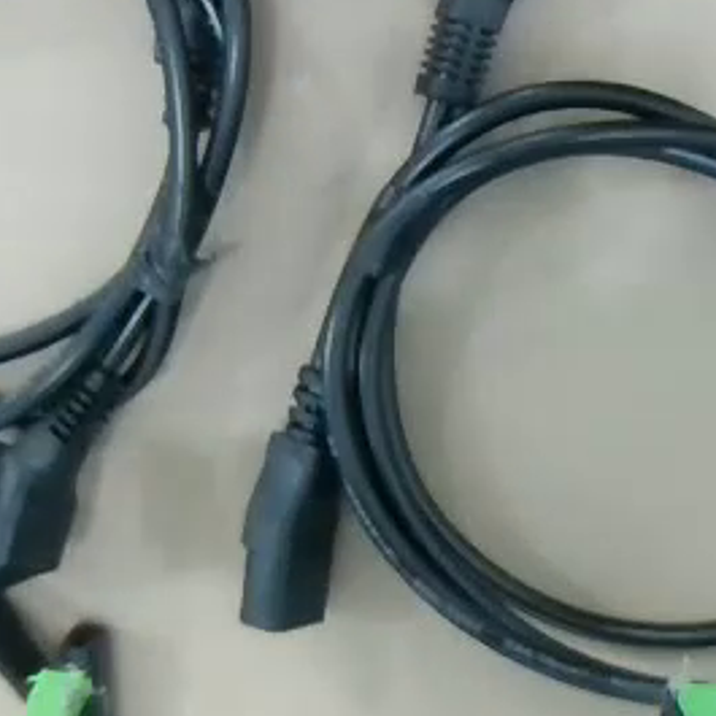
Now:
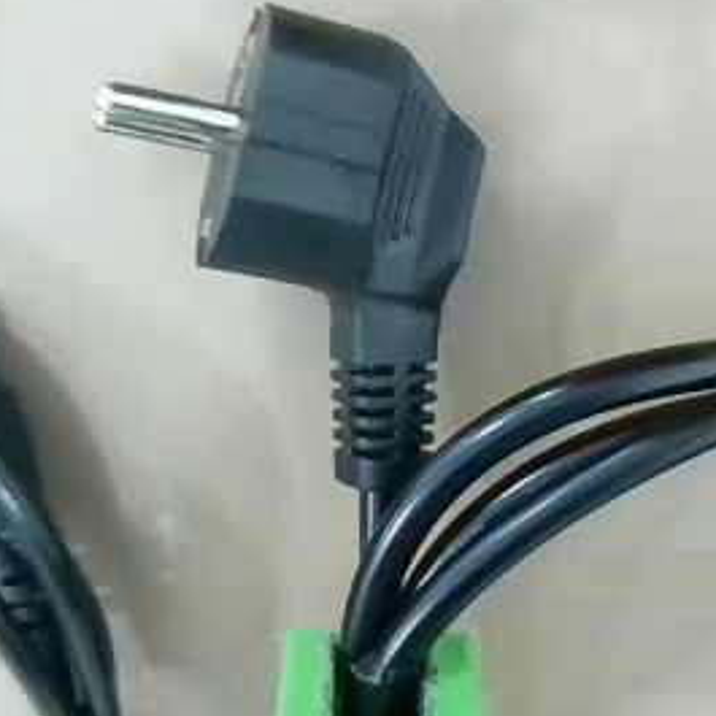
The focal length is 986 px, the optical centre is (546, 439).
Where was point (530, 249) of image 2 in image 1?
out of view
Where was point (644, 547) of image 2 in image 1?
[622, 194]
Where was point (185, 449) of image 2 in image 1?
[332, 40]
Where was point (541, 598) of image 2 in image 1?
[541, 211]
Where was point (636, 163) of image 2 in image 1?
out of view
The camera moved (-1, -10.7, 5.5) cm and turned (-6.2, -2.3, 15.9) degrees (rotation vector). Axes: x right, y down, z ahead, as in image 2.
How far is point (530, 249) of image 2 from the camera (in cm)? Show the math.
In image 1: out of view, so can't triangulate
Estimated depth ≈ 15.6 cm
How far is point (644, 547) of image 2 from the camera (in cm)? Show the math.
In image 1: (622, 194)
Lens distortion: small
With the camera's turn undone = (622, 194) rotated by (6.2, 2.3, -15.9) degrees = (577, 60)
Shift in y = 60 - 547 = -487 px
Pixels from centre = 60 - 439 = -379 px
Depth = (focal length · move down - pixels from centre · move ahead) / shift = (986 · (-10.7) - (-379) · 5.5) / (-487) = (-10550.2 - (-2084.5)) / (-487) = -8465.7 / (-487) = 17.4 cm
